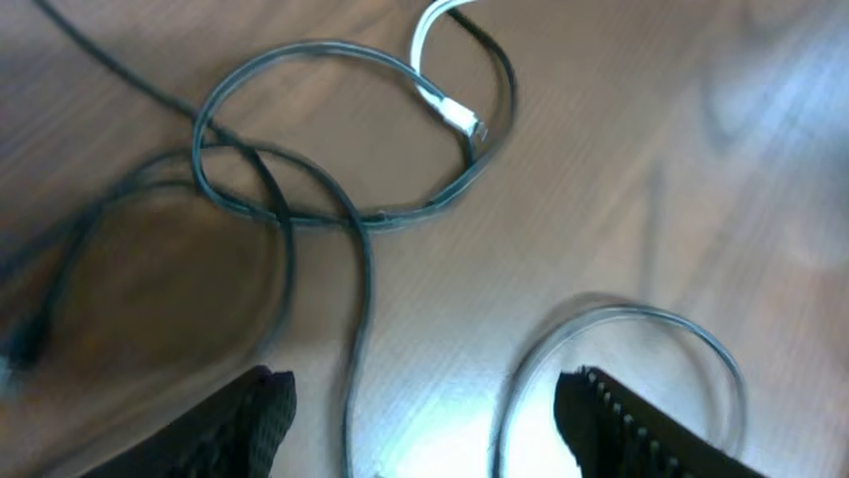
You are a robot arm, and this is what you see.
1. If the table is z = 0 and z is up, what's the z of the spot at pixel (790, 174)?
Roughly 0.0 cm
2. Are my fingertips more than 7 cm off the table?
Yep
